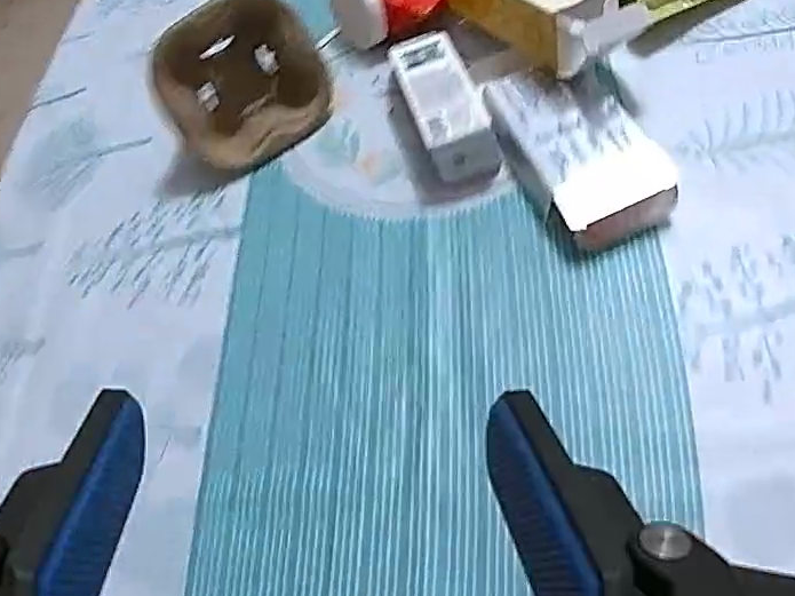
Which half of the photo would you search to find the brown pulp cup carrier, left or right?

left

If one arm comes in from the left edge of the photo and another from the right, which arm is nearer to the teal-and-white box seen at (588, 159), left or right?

right

